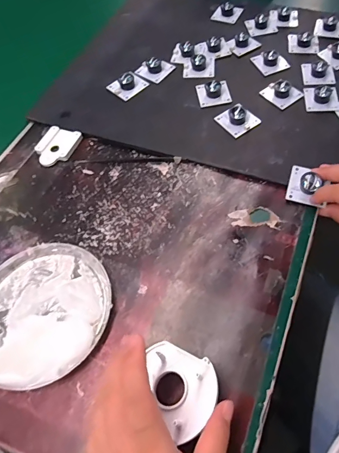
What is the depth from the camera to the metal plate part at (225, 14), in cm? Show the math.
Edge pixels: (215, 9), (238, 18)
Physical span across the view ≈ 4.0 cm
Span in pixels = √((238 - 215)² + (18 - 9)²) = 25 px
Focal length ≈ 360 px
Depth = focal length · physical span / span in pixels = 360 · 4.0 / 25 = 57.6 cm
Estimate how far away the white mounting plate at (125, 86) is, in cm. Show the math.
Edge pixels: (106, 88), (149, 83)
Physical span across the view ≈ 6.0 cm
Span in pixels = √((149 - 106)² + (88 - 83)²) = 43 px
Depth = focal length · physical span / span in pixels = 360 · 6.0 / 43 = 50.2 cm
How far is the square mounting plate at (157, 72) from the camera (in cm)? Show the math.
Edge pixels: (134, 72), (175, 66)
Physical span across the view ≈ 6.1 cm
Span in pixels = √((175 - 134)² + (72 - 66)²) = 41 px
Depth = focal length · physical span / span in pixels = 360 · 6.1 / 41 = 53.6 cm
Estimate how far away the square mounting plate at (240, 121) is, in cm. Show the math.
Edge pixels: (214, 118), (260, 123)
Physical span across the view ≈ 5.9 cm
Span in pixels = √((260 - 214)² + (123 - 118)²) = 46 px
Depth = focal length · physical span / span in pixels = 360 · 5.9 / 46 = 46.2 cm
